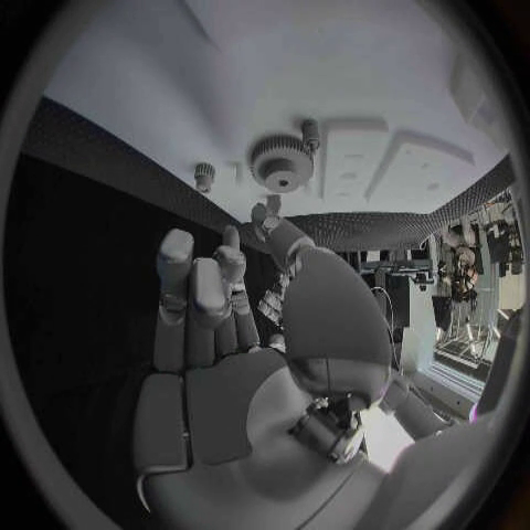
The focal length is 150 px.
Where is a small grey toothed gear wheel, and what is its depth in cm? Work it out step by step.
Pixel: (282, 165)
Endpoints: (282, 136), (282, 192)
Apparent size = 192 − 136 = 56 px
Physical size ≈ 4.6 cm
Distance = focal length × physical size / apparent size = 150 × 4.6 / 56 = 12.3 cm
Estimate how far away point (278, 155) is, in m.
0.111
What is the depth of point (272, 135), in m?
0.103
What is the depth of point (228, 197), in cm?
20.0
